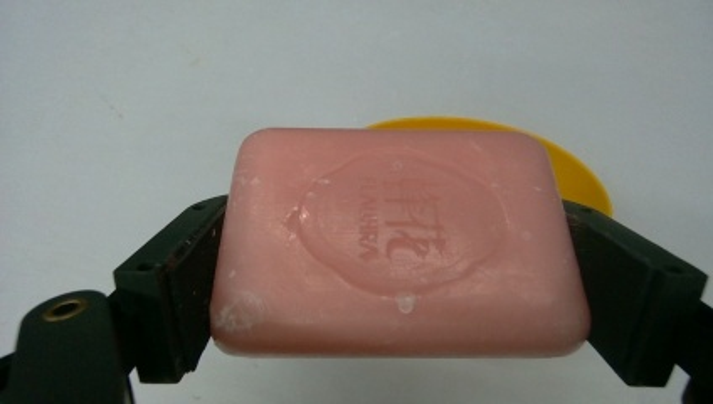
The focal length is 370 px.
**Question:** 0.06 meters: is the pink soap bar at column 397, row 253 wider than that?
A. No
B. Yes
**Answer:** A

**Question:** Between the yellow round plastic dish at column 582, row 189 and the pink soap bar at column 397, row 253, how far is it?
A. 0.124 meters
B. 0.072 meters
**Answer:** A

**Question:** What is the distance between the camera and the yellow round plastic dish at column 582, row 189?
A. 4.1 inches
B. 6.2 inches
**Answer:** B

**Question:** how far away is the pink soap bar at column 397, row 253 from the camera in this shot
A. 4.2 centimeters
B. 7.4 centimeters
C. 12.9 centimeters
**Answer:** B

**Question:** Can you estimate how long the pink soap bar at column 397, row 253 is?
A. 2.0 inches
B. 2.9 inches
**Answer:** B

